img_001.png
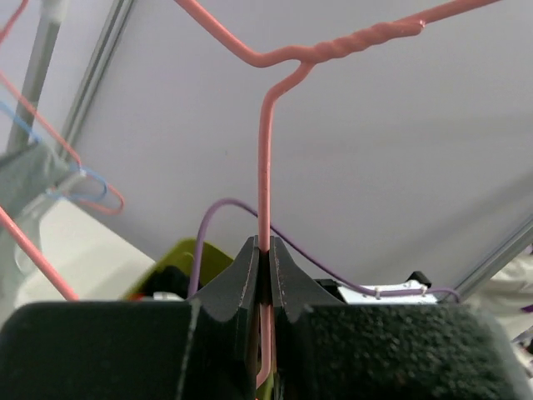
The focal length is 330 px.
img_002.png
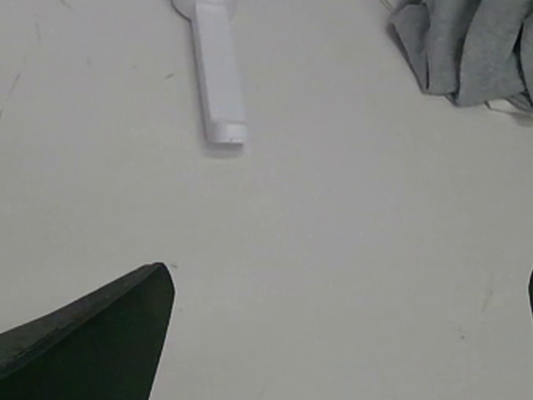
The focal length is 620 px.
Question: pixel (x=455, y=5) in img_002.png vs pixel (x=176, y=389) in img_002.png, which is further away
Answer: Pixel (x=455, y=5) in img_002.png, I'd say.

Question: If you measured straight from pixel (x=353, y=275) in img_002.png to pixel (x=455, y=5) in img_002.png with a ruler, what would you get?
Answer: My estimate is 29.3 cm.

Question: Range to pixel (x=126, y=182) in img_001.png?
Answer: Its depth is about 88.3 cm.

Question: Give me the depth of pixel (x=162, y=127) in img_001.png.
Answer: Roughly 81.8 cm from the viewpoint.

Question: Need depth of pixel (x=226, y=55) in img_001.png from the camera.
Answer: 73.5 cm or so.

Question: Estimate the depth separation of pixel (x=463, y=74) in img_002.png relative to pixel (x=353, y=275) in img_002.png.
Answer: Around 12.0 cm, I think.

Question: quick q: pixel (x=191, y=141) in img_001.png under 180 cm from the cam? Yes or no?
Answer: Yes

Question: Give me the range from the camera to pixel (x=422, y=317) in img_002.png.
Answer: 44.5 cm or so.

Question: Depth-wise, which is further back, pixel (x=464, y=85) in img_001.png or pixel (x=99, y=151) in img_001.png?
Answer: It's pixel (x=99, y=151) in img_001.png.

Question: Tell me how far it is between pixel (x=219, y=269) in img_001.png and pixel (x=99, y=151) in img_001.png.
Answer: The distance is about 46.0 cm.

